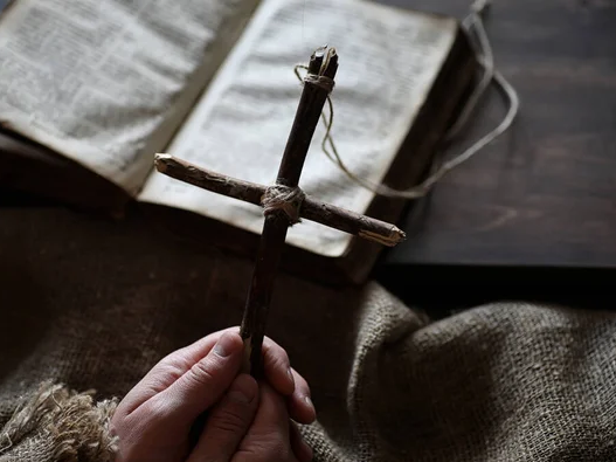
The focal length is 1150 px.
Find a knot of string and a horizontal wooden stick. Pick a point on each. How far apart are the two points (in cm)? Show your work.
Knot of string: pixel (283, 202), depth ≈ 62.1 cm
Horizontal wooden stick: pixel (258, 192), depth ≈ 63.4 cm
Gap across the image ≈ 1.5 cm
Depth gap = 63.4 − 62.1 = 1.3 cm
Distance = √(gap across the image² + depth gap²) = √(1.5² + 1.3²) = 2.0 cm
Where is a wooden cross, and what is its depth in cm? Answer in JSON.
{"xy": [282, 201], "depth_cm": 62.1}
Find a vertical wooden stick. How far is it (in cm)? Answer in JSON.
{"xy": [276, 220], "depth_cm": 62.8}
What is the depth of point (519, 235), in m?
0.808
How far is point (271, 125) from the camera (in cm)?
81.5
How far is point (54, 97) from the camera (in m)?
0.784
